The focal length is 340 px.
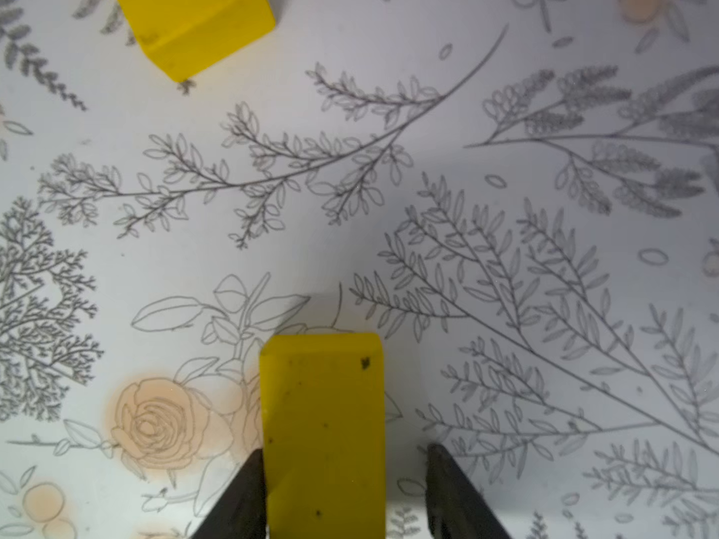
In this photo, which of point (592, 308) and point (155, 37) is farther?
point (592, 308)

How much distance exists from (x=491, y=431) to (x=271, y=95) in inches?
4.27

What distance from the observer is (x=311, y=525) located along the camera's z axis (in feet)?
0.263

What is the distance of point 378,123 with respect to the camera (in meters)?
0.092

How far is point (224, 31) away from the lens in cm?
8.0

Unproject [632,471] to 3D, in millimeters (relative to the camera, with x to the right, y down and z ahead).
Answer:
(80, 56, 102)

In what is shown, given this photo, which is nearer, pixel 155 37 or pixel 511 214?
pixel 155 37

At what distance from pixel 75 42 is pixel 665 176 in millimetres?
163

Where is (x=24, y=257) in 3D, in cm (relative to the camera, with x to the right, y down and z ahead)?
(-9.6, -0.3, 9.2)

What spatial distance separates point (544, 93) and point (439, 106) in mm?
28

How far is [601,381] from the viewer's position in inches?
3.93

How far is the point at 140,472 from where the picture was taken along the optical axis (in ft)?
0.320

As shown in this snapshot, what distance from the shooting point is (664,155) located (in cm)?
9.5

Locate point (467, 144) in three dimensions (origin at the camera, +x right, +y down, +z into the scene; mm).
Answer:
(29, -31, 93)

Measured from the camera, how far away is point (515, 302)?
0.097m

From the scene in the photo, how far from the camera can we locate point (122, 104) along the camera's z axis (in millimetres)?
89

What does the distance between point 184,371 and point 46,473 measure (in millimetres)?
54

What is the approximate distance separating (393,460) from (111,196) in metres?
0.108

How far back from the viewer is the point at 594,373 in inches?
3.92

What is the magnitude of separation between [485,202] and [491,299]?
2.5cm
